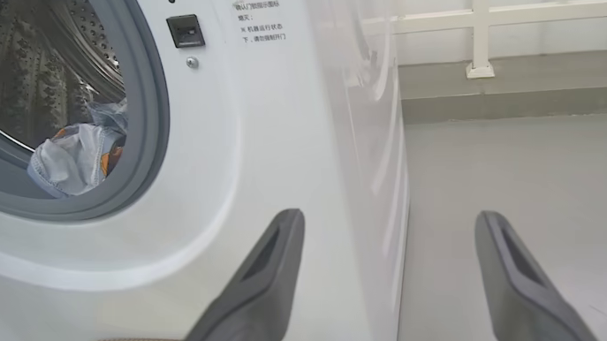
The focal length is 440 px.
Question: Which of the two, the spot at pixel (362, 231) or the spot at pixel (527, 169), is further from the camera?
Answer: The spot at pixel (527, 169).

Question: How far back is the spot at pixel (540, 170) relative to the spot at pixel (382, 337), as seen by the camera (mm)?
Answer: About 383 mm.

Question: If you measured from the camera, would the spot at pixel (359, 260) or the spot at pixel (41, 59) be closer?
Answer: The spot at pixel (359, 260).

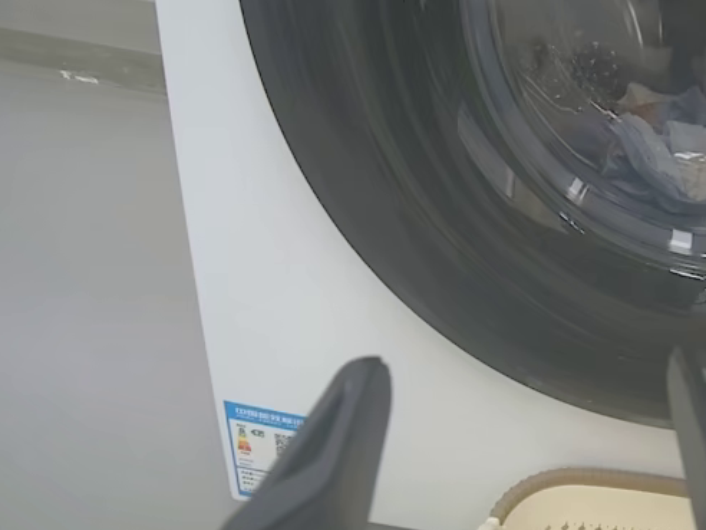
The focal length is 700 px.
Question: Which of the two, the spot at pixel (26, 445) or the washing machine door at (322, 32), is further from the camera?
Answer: The spot at pixel (26, 445).

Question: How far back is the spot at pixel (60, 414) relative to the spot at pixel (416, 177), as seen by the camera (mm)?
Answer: About 360 mm.

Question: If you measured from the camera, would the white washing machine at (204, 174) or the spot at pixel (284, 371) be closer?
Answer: The white washing machine at (204, 174).

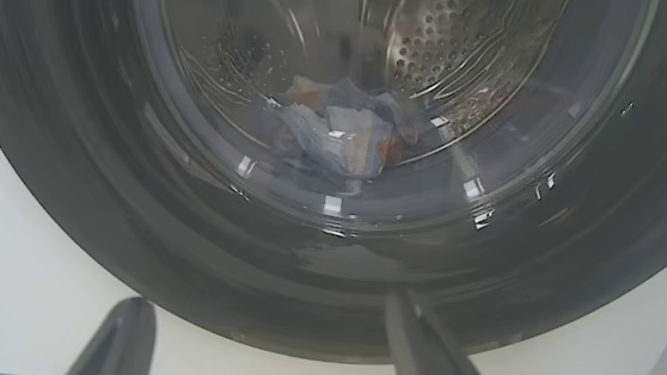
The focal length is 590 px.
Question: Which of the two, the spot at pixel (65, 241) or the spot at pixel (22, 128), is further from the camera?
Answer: The spot at pixel (65, 241).

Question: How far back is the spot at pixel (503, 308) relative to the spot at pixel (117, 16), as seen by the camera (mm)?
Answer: About 72 mm.

